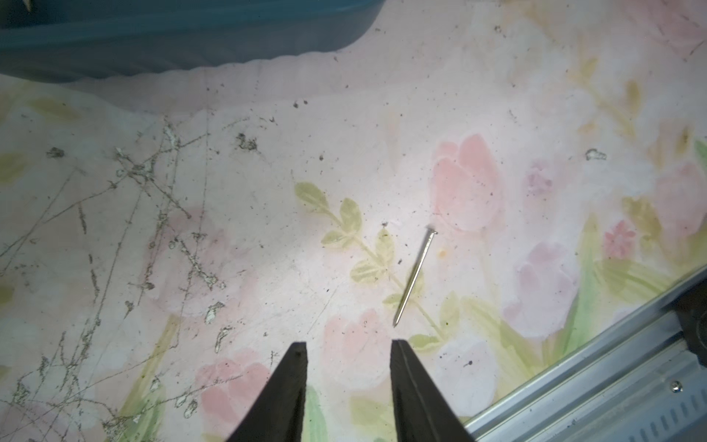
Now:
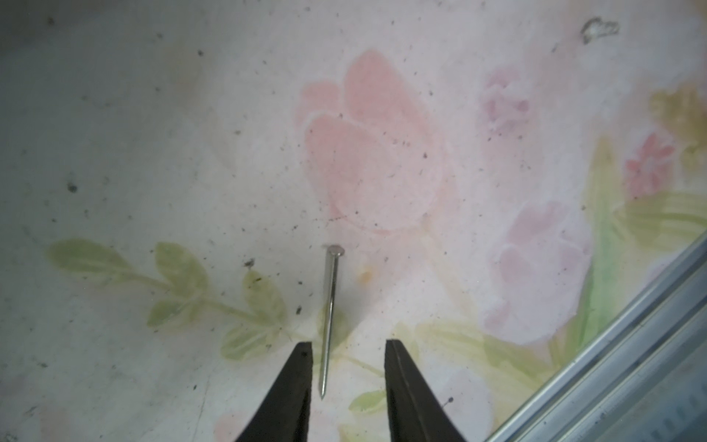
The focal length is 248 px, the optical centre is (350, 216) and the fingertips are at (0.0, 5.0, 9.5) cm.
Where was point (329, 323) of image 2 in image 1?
[415, 276]
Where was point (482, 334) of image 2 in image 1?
[501, 319]
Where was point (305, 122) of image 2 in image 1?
[436, 159]
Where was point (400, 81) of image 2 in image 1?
[488, 152]
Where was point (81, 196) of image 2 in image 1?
[322, 163]
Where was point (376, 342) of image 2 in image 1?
[436, 300]
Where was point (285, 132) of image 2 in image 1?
[425, 161]
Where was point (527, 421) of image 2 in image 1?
[517, 404]
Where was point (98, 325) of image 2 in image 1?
[298, 233]
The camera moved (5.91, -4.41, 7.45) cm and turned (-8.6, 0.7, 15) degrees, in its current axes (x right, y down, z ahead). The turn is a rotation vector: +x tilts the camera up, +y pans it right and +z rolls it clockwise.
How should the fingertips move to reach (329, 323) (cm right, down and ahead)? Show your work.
Match in image 1: (415, 276)
Lens distortion: small
Without the rotation = (415, 276) rotated by (8.6, -0.7, -15) degrees = (419, 220)
Parallax in y = 220 - 323 = -103 px
Pixels from centre = 220 - 216 = 4 px
Depth = (focal length × move down - pixels from centre × move ahead) / parallax = (248 × (-4.41) - 4 × 7.45) / (-103) = (-1093.68 - 29.8) / (-103) = -1123.48 / (-103) = 10.9 cm
Right of the camera ≈ -0.9 cm
Down from the camera ≈ 4.4 cm
From the fingertips = (right, down, depth) - fingertips = (-0.9, 4.4, 10.9) - (0.0, 5.0, 9.5) = (-0.9, -0.6, 1.4) cm
Is that point where the fingertips would close? no
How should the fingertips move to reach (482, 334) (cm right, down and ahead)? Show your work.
Match in image 1: (501, 319)
Lens distortion: small
Without the rotation = (501, 319) rotated by (8.6, -0.7, -15) degrees = (507, 238)
Parallax in y = 238 - 334 = -96 px
Pixels from centre = 238 - 216 = 22 px
Depth = (focal length × move down - pixels from centre × move ahead) / parallax = (248 × (-4.41) - 22 × 7.45) / (-96) = (-1093.68 - 163.9) / (-96) = -1257.58 / (-96) = 13.1 cm
Right of the camera ≈ 7.1 cm
Down from the camera ≈ 5.8 cm
From the fingertips = (right, down, depth) - fingertips = (7.1, 5.8, 13.1) - (0.0, 5.0, 9.5) = (7.1, 0.8, 3.6) cm
Is that point where the fingertips would close? no
